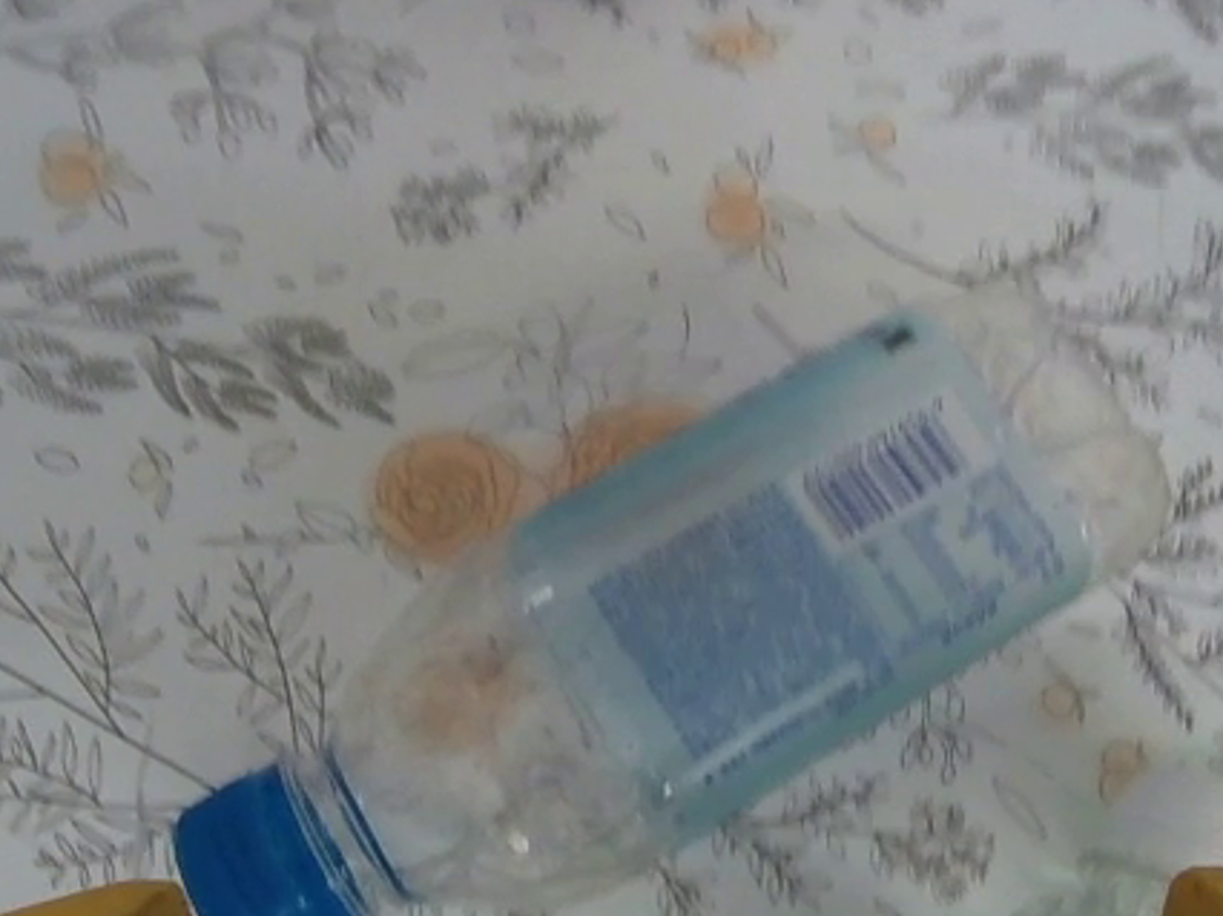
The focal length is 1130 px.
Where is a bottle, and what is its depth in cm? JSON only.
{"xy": [612, 676], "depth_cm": 16.0}
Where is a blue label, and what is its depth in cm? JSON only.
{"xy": [770, 581], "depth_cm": 16.6}
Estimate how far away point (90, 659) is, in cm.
20.3
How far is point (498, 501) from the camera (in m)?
0.222
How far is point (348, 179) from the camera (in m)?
0.240
